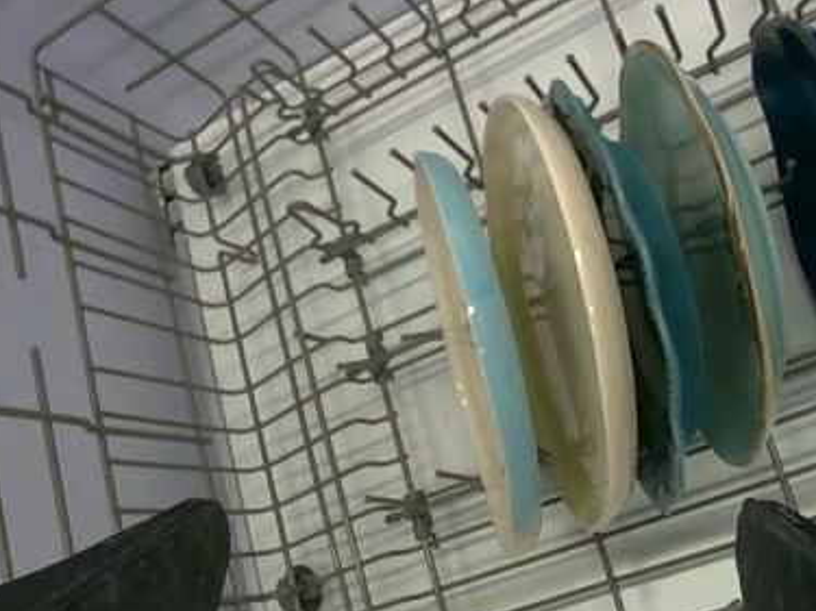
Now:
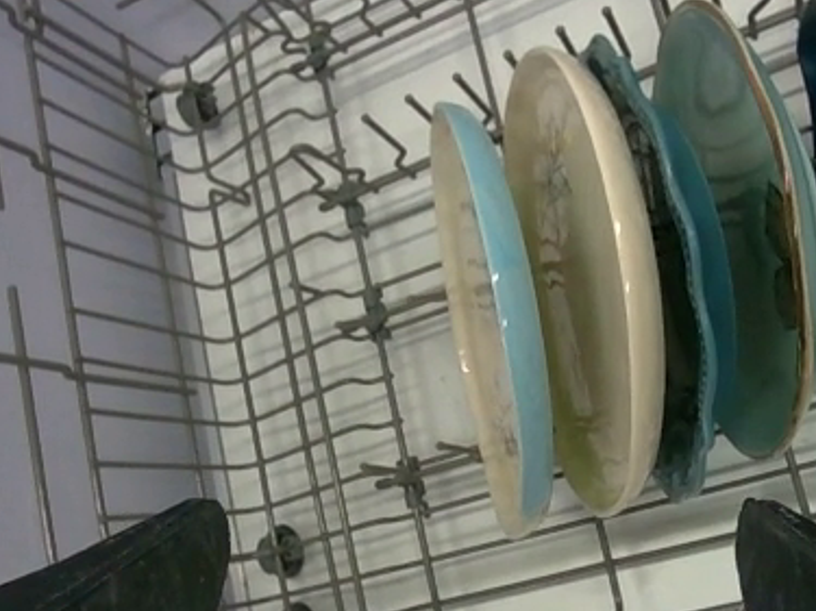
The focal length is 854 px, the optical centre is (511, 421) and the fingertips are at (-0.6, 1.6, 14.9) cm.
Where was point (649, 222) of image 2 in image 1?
[609, 250]
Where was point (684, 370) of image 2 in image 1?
[655, 384]
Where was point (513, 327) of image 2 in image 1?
[490, 354]
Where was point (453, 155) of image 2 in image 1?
[429, 199]
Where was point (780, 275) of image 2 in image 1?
[741, 290]
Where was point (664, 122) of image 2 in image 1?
[620, 157]
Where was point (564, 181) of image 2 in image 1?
[537, 218]
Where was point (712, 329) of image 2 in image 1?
[675, 343]
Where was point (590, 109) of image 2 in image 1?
[549, 149]
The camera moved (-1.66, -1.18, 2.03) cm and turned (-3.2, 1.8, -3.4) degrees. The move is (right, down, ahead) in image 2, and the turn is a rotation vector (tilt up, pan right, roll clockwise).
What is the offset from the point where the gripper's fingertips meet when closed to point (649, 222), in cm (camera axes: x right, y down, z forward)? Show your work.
In image 1: (609, 250)
Lens distortion: small
Without the rotation = (609, 250) rotated by (3.2, -1.8, 3.4) degrees = (594, 206)
Shift in x = 594 - 649 = -55 px
Pixels from centre = 594 - 511 = 83 px
Depth = (focal length · move right - pixels from centre · move ahead) / shift = (854 · (-1.66) - 83 · 2.03) / (-55) = (-1417.64 - 168.49) / (-55) = -1586.13 / (-55) = 28.8 cm
Right of the camera = (x - centre x) · depth / focal length = (649 - 511) · 28.8 / 854 = 4.7 cm
Down from the camera = (y - centre y) · depth / focal length = (222 - 421) · 28.8 / 854 = -6.7 cm
Offset = (right, down, depth) - fingertips = (4.7, -6.7, 28.8) - (-0.6, 1.6, 14.9) = (5.3, -8.3, 13.9) cm
Between the fingers? no
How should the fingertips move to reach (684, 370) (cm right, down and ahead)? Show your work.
In image 1: (655, 384)
Lens distortion: small
Without the rotation = (655, 384) rotated by (3.2, -1.8, 3.4) degrees = (631, 344)
Shift in x = 631 - 684 = -53 px
Pixels from centre = 631 - 511 = 120 px
Depth = (focal length · move right - pixels from centre · move ahead) / shift = (854 · (-1.66) - 120 · 2.03) / (-53) = (-1417.64 - 243.6) / (-53) = -1661.24 / (-53) = 31.3 cm
Right of the camera = (x - centre x) · depth / focal length = (684 - 511) · 31.3 / 854 = 6.3 cm
Down from the camera = (y - centre y) · depth / focal length = (370 - 421) · 31.3 / 854 = -1.9 cm
Offset = (right, down, depth) - fingertips = (6.3, -1.9, 31.3) - (-0.6, 1.6, 14.9) = (6.9, -3.5, 16.4) cm
Between the fingers? no
